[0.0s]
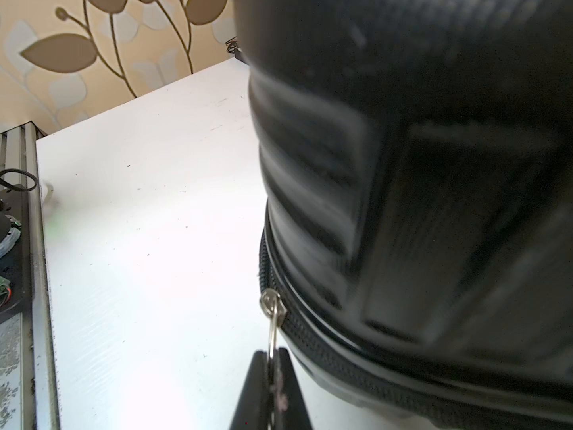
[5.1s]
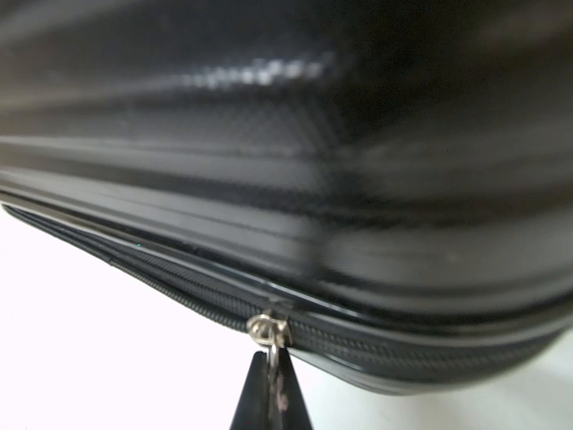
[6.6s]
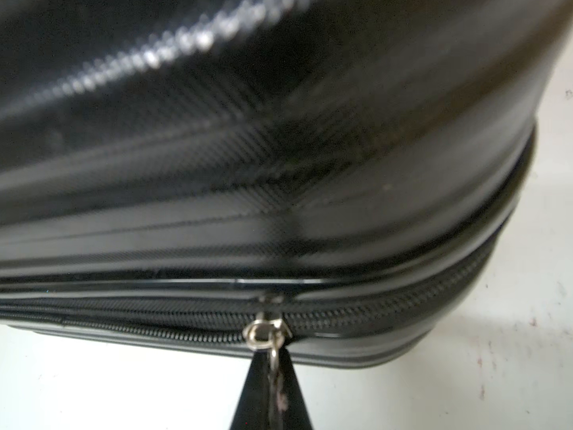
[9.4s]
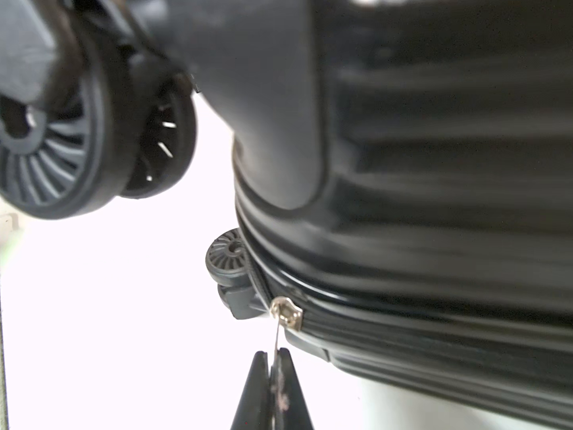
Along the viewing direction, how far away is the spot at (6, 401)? Around 19.3 centimetres.
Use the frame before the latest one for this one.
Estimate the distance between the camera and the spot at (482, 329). Close to 15.9 centimetres.
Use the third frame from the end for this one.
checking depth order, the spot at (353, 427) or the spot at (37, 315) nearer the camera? The spot at (353, 427), I think.
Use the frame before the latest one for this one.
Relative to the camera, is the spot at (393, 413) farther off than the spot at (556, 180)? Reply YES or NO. NO
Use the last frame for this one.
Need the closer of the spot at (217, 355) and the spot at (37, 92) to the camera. The spot at (37, 92) is closer to the camera.
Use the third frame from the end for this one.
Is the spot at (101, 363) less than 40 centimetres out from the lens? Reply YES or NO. YES
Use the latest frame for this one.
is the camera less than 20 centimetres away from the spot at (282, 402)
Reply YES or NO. YES
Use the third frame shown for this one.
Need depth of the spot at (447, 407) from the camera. Looks like 14.4 centimetres.
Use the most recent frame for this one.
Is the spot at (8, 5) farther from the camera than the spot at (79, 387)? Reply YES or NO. NO
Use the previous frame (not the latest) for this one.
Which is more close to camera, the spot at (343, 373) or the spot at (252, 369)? The closer one is the spot at (252, 369).
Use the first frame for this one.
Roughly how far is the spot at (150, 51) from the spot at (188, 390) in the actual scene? It's about 61.4 centimetres.
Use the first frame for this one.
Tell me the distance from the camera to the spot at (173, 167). Looks like 33.7 centimetres.
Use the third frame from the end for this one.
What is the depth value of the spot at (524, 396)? 14.3 centimetres.
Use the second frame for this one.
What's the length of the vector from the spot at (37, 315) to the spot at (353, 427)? Somewhere around 30.1 centimetres.
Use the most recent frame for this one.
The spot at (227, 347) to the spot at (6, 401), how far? Around 18.7 centimetres.
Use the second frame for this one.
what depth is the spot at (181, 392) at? Somewhere near 17.7 centimetres.
